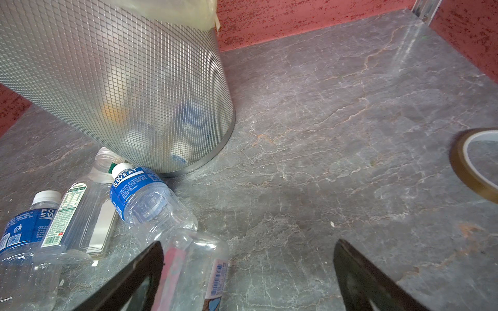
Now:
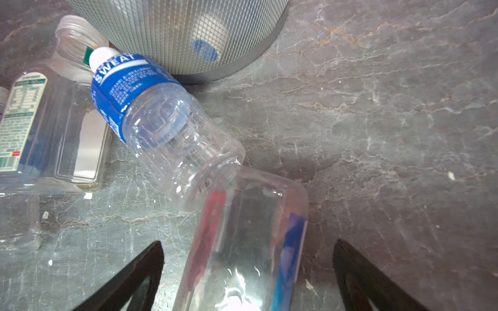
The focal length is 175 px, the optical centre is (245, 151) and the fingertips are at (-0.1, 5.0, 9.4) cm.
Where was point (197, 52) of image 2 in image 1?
[175, 161]
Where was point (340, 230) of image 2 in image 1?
[263, 272]
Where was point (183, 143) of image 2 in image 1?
[161, 219]
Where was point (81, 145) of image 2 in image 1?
[97, 225]
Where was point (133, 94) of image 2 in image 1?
[132, 192]
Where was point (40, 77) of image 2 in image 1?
[83, 186]
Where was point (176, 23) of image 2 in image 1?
[163, 148]
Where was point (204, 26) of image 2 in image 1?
[177, 148]
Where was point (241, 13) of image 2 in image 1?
[199, 137]
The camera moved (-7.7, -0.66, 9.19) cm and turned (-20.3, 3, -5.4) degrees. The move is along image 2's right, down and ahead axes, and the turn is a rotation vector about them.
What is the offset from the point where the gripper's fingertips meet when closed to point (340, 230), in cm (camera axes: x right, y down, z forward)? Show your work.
In image 1: (263, 272)
Lens distortion: small
Corrected for the turn = (263, 272) rotated by (20.3, -3, 5.4) degrees = (245, 196)
Parallax in x = 245 - 340 = -95 px
Pixels from centre = 245 - 245 = 0 px
Depth = (focal length · move right - pixels from centre · move ahead) / parallax = (175 · (-7.7) - 0 · 9.19) / (-95) = (-1347.5 - 0) / (-95) = -1347.5 / (-95) = 14.2 cm
Right of the camera ≈ 7.7 cm
Down from the camera ≈ 6.1 cm
Offset = (right, down, depth) - fingertips = (7.7, 6.1, 14.2) - (-0.1, 5.0, 9.4) = (7.8, 1.1, 4.8) cm
Would the fingertips close on that exact spot? no
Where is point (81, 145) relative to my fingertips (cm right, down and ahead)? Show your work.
In image 1: (97, 225)
Lens distortion: small
Corrected for the turn = (97, 225) rotated by (20.3, -3, 5.4) degrees = (88, 147)
Parallax in x = 88 - 81 = 7 px, too small to triangulate
Depth by eye ≈ 18.3 cm
Right of the camera ≈ -17.3 cm
Down from the camera ≈ -0.6 cm
Offset = (right, down, depth) - fingertips = (-17.3, -0.6, 18.3) - (-0.1, 5.0, 9.4) = (-17.2, -5.6, 8.9) cm
Would the fingertips close on that exact spot? no
